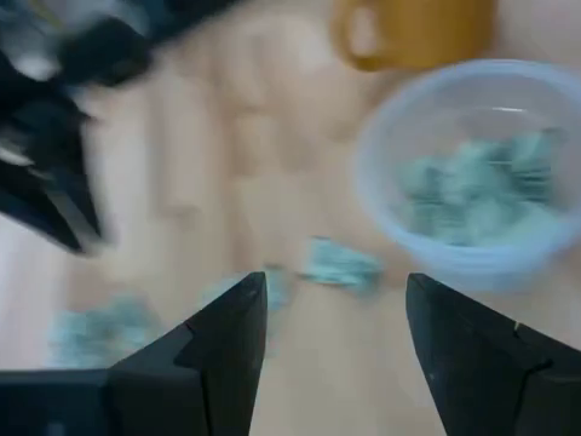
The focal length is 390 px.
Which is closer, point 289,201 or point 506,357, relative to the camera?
point 506,357

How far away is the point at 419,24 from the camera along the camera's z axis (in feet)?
0.908

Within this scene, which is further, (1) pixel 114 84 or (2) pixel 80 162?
(1) pixel 114 84

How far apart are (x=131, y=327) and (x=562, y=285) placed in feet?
0.922

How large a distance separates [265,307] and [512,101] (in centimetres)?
17.5

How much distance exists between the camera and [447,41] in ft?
0.939

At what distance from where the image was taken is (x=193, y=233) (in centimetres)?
32.4

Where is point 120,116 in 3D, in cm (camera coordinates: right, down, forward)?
(-19.6, -11.6, 45.6)

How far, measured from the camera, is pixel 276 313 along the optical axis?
0.259 m

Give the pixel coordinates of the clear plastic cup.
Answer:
[487,171]

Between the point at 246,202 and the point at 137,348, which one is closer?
the point at 137,348

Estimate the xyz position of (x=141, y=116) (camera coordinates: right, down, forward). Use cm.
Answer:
(-16.6, -11.2, 44.0)

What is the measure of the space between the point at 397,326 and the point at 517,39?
23.8cm

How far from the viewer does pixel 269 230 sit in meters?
0.295

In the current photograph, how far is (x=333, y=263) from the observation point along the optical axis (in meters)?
0.252

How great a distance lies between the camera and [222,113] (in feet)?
1.277

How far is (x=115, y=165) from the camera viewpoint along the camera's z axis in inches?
16.27
